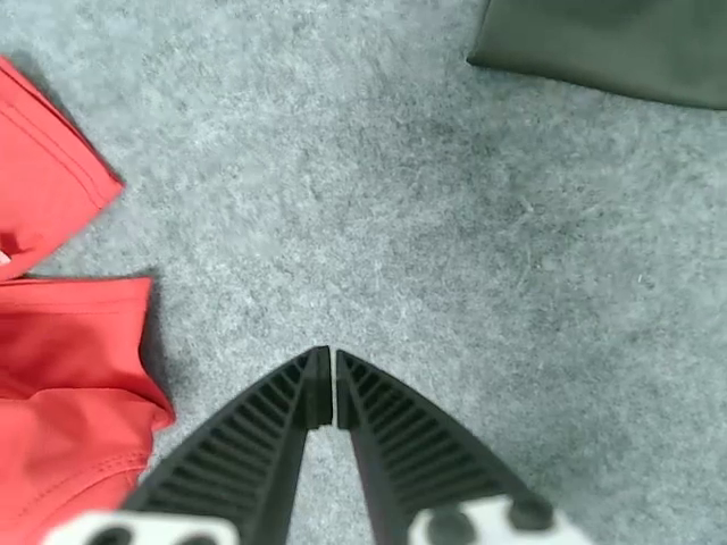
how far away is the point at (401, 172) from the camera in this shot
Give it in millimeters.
257 mm.

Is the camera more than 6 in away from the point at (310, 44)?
Yep.

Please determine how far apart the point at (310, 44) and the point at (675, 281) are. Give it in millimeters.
212 mm.

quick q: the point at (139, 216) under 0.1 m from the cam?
Nope.

